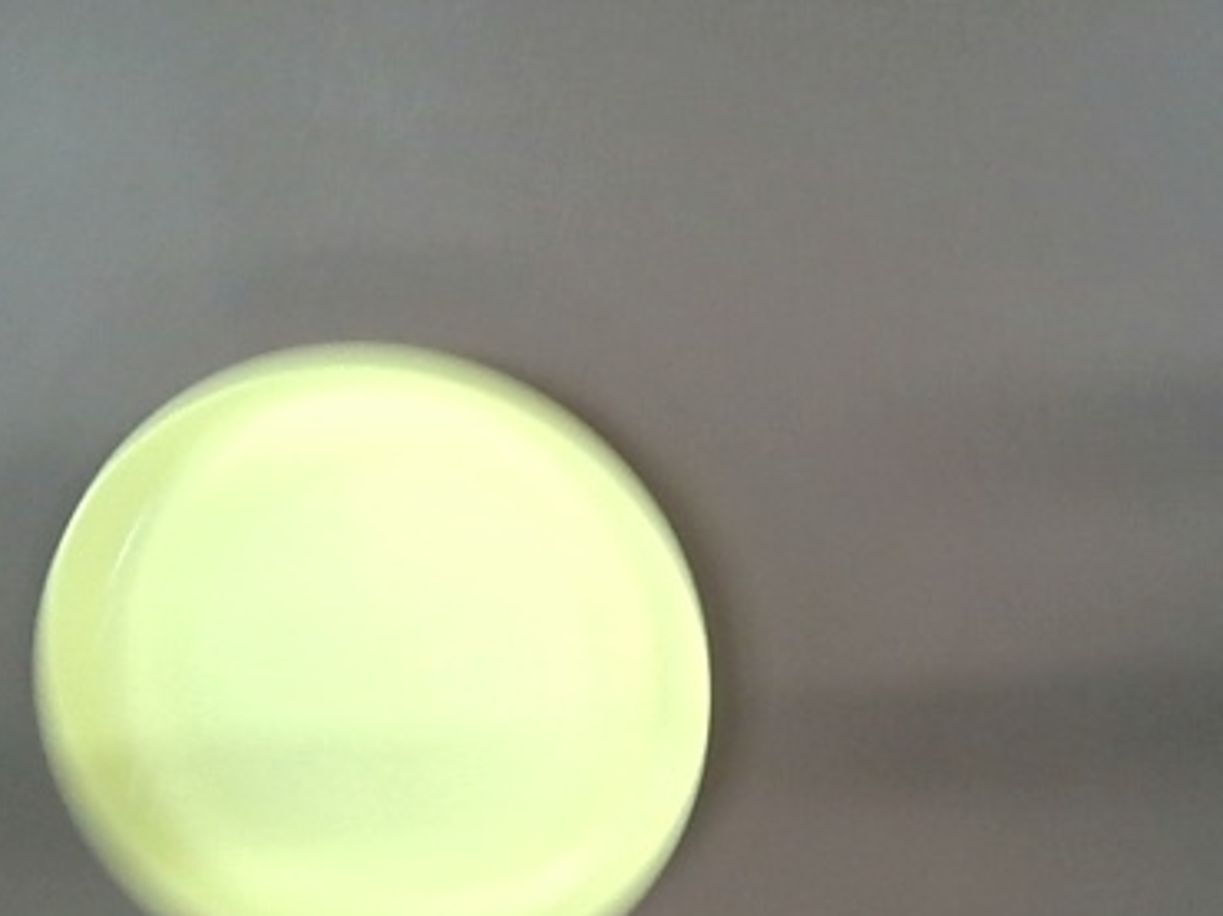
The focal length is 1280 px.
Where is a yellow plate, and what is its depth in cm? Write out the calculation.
Pixel: (375, 646)
Opposite edges: (38, 676), (709, 676)
Size in the image = 709 − 38 = 671 px
Actual size ≈ 18.5 cm
Depth = focal length × actual size / size in the image = 1280 × 18.5 / 671 = 35.3 cm
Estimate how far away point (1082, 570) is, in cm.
35.4
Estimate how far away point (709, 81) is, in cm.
32.4
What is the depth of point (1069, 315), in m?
0.337
